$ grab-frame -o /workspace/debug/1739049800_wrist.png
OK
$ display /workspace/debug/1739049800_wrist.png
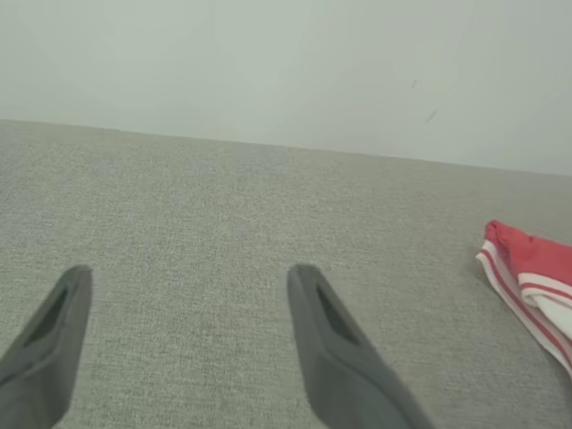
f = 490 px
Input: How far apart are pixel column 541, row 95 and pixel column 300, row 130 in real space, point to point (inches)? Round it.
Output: 11 inches
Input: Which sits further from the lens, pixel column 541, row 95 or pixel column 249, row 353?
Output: Pixel column 541, row 95
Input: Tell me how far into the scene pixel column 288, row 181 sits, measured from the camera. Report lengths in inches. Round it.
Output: 15 inches
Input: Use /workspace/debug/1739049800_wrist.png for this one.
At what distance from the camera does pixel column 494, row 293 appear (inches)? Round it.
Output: 11 inches
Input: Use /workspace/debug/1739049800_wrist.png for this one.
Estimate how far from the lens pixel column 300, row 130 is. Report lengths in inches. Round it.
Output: 25 inches
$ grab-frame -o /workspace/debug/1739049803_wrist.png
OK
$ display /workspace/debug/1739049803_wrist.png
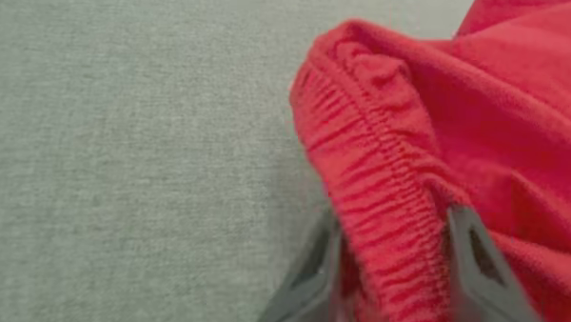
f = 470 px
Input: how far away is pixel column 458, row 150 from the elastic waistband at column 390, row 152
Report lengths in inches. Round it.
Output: 1 inch
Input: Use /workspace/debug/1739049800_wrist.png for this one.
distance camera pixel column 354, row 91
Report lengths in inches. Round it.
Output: 24 inches
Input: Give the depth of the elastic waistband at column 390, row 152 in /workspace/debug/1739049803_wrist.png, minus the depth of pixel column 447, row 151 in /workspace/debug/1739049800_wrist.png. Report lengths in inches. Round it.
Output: -22 inches
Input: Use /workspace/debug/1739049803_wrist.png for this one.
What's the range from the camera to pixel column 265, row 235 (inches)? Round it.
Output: 5 inches
